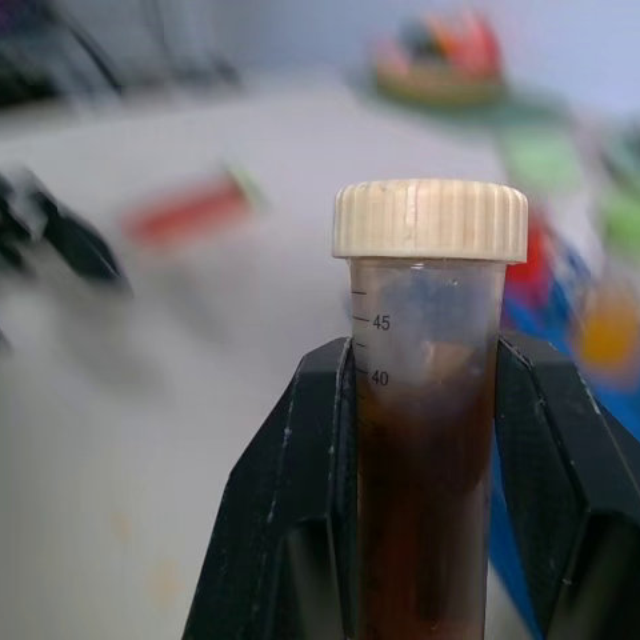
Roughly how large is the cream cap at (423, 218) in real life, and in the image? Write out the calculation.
Physical size ≈ 3.3 cm
Edges: (336, 216), (527, 222)
Size in the image = √((527 − 336)² + (222 − 216)²) = 191 px
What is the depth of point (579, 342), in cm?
23.6
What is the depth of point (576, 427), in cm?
6.5
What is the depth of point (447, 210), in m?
0.08
